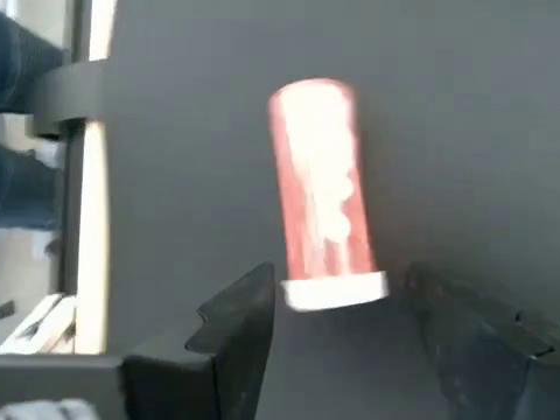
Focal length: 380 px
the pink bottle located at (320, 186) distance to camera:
11 cm
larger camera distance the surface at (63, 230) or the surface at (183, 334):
the surface at (63, 230)
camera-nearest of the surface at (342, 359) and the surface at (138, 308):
the surface at (342, 359)
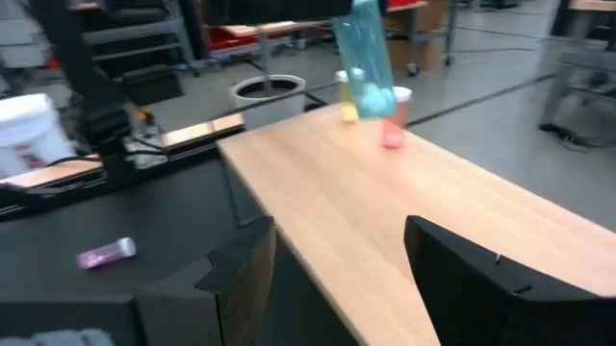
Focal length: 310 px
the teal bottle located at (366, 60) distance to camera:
15 cm
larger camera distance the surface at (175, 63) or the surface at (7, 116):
the surface at (175, 63)
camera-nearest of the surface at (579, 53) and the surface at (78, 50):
the surface at (78, 50)
